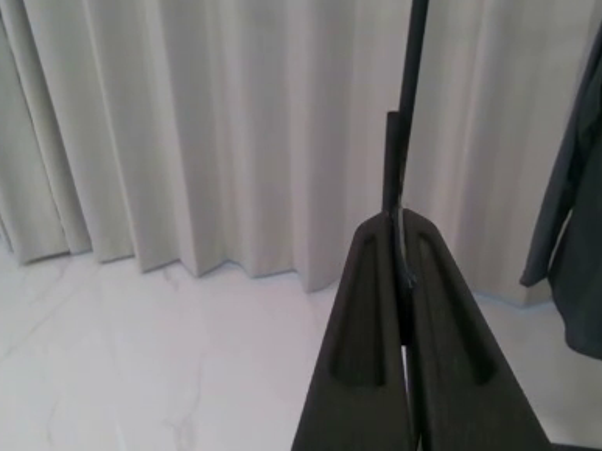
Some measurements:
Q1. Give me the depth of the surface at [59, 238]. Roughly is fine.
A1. About 1.69 m from the camera.

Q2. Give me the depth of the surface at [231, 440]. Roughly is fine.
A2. About 1.08 m from the camera.

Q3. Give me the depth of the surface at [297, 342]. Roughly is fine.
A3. About 1.35 m from the camera.

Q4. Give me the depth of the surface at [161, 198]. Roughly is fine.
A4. About 1.57 m from the camera.

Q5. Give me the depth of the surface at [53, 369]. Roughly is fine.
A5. About 1.27 m from the camera.

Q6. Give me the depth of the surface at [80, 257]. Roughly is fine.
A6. About 1.70 m from the camera.

